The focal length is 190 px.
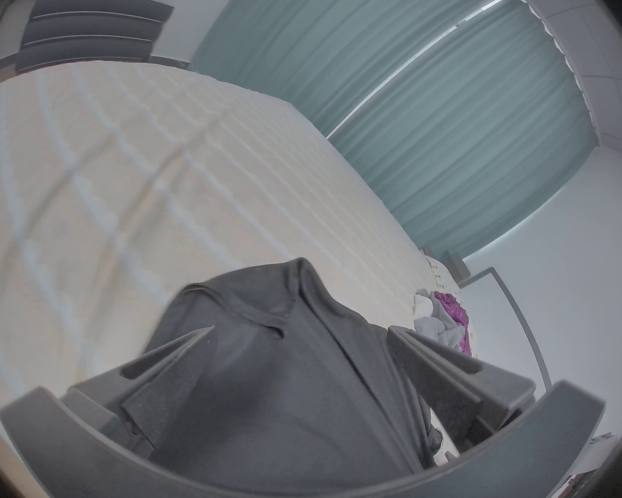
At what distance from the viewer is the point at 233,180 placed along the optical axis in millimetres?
267

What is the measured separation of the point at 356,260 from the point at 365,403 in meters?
0.283

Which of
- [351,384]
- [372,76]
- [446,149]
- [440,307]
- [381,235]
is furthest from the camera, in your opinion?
[446,149]

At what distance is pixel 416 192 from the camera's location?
54.15 inches

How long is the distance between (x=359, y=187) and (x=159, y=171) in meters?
0.863

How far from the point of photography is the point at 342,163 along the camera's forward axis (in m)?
0.966

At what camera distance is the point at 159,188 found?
169 millimetres

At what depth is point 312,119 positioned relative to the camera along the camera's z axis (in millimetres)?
1268

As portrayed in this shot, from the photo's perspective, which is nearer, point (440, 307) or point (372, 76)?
point (440, 307)

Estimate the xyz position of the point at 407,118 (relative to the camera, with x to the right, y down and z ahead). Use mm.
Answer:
(711, -925, 1096)

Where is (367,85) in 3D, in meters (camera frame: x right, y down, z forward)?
(0.420, -1.155, 1.037)

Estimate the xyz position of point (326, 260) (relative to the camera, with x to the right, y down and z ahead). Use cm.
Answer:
(2.7, 2.0, 33.8)

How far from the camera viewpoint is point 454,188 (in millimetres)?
1262

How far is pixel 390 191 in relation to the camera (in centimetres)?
142.8

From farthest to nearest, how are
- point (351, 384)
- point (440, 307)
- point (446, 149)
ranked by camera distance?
1. point (446, 149)
2. point (440, 307)
3. point (351, 384)

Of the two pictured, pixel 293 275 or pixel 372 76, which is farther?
pixel 372 76

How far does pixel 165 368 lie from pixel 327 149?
1.047m

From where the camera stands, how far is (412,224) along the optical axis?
1529 millimetres

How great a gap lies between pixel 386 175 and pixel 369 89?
0.661 m

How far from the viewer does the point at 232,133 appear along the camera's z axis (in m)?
0.332

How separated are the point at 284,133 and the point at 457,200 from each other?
1502mm

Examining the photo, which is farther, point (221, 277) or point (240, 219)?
point (240, 219)

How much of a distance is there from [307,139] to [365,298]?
67.8 cm
